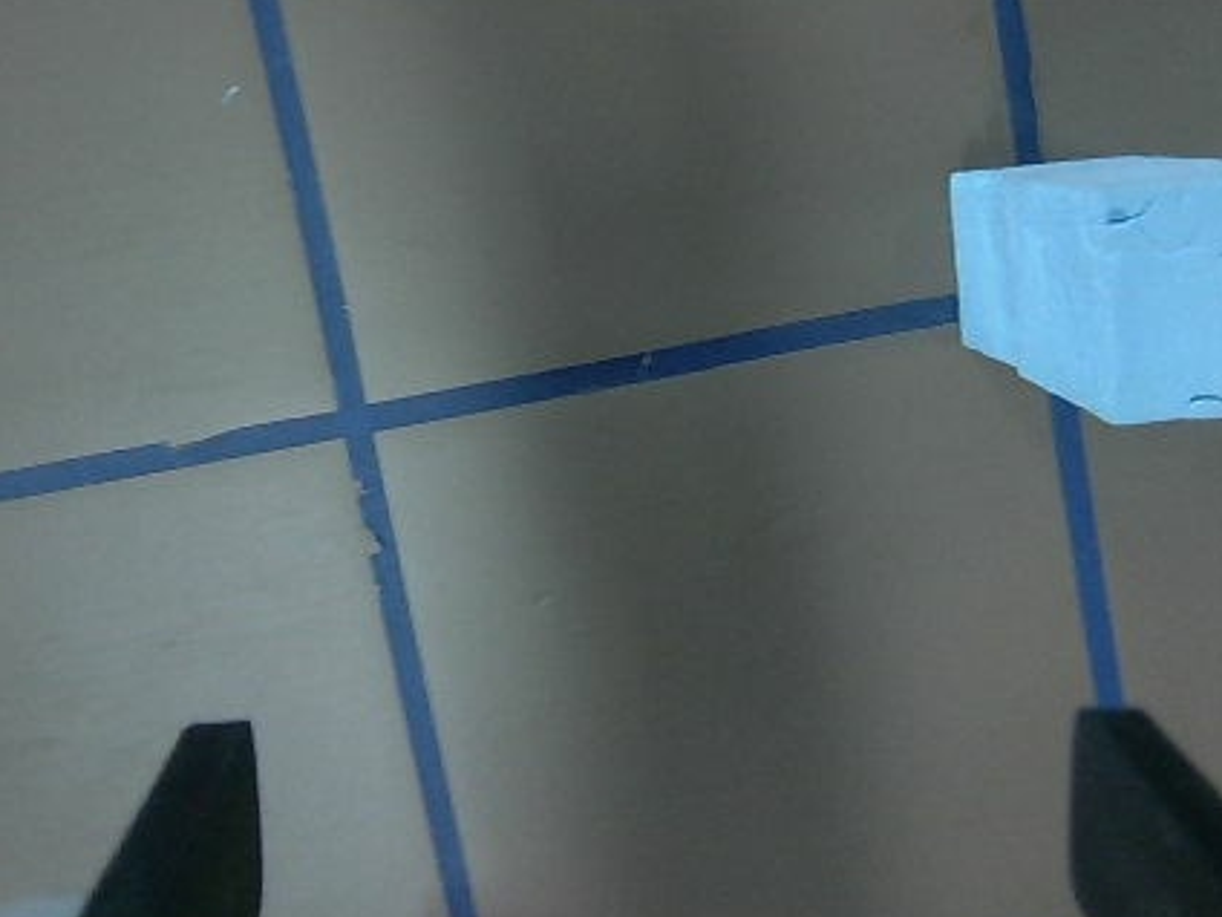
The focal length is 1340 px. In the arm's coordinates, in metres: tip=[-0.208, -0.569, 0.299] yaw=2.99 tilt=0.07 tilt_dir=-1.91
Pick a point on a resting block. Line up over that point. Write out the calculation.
Resting block: pixel (1157, 289)
Where the gripper would land: (585, 396)
Error right in the picture ≈ 0.142 m
Error up in the picture ≈ 0.041 m
Picture right, in the arm's axes = (cos(yaw), sin(yaw)) = (cos(2.99), sin(2.99)) = (-0.989, 0.151)
Picture up, in the arm's axes = (-sin(yaw), cos(yaw)) = (-0.151, -0.989)
Move = error right × picture right + error up × picture up = 0.142 × (-0.989, 0.151) + 0.041 × (-0.151, -0.989) = (-0.147, -0.019) m
Target = tip + move = (-0.208, -0.569) + (-0.147, -0.019) = (-0.355, -0.588) m
Length of the move = √((-0.147)² + (-0.019)²) = 0.148 m
Lined up to begin with (within 0.02 m)? 0.148 ≥ 0.02, so no
